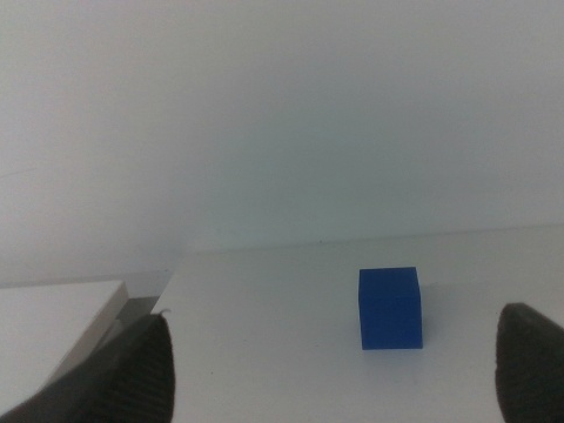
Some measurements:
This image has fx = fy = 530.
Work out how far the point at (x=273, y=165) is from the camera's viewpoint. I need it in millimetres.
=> around 616 millimetres
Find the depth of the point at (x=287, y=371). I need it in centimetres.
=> around 43.8 centimetres
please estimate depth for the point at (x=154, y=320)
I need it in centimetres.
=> around 11.6 centimetres
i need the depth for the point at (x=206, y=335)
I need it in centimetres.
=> around 50.4 centimetres
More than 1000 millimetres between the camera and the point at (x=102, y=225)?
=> no
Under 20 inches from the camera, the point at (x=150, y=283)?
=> no
